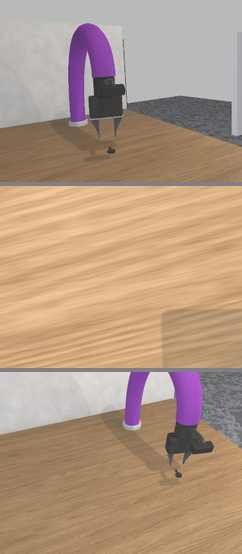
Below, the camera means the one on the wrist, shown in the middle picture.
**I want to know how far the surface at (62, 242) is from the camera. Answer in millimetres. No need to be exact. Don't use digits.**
one hundred seventy-six millimetres

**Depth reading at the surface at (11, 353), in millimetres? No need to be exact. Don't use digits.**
one hundred eighty-three millimetres

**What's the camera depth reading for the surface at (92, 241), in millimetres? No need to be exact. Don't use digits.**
one hundred seventy-six millimetres

